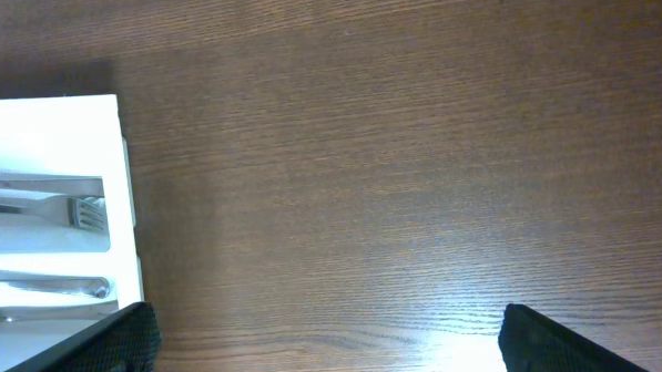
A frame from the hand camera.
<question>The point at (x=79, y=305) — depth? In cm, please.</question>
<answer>32.0 cm.</answer>
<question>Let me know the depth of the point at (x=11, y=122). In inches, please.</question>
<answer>9.9 in.</answer>
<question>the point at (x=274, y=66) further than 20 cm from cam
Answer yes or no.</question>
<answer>Yes.</answer>
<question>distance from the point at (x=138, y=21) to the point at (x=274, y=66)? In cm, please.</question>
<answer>11.9 cm.</answer>
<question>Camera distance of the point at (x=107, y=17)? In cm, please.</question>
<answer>29.2 cm.</answer>
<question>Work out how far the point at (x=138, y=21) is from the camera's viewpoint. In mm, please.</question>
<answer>292 mm.</answer>
